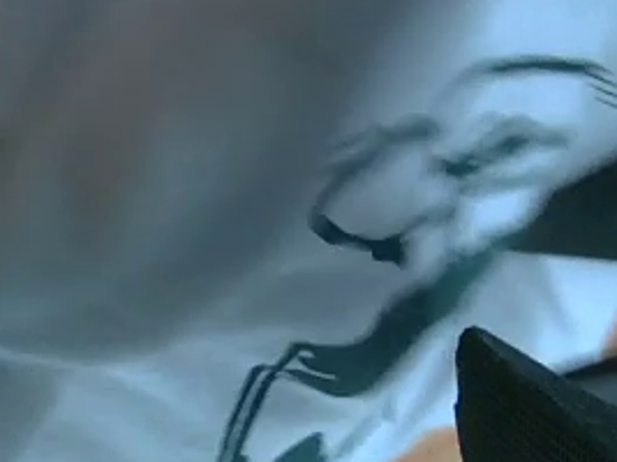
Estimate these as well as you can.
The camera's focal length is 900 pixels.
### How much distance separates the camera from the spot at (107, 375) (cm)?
13.3 centimeters

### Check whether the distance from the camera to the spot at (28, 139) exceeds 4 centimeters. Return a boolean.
true

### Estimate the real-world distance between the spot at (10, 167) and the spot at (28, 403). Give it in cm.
4.6 centimeters

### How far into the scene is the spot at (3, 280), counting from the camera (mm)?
107 millimeters

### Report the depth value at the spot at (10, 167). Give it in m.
0.100 meters

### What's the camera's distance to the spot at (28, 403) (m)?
0.131 meters

